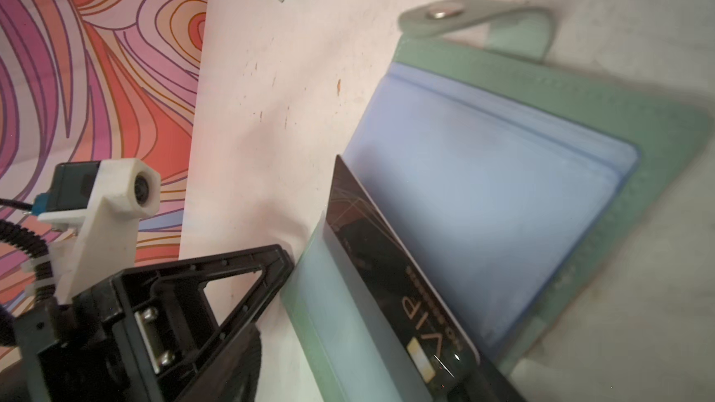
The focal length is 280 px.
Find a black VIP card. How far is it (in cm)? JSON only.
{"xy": [442, 353], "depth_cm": 8.2}
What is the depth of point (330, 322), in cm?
13.8
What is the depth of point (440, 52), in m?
0.111
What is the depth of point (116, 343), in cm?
12.5
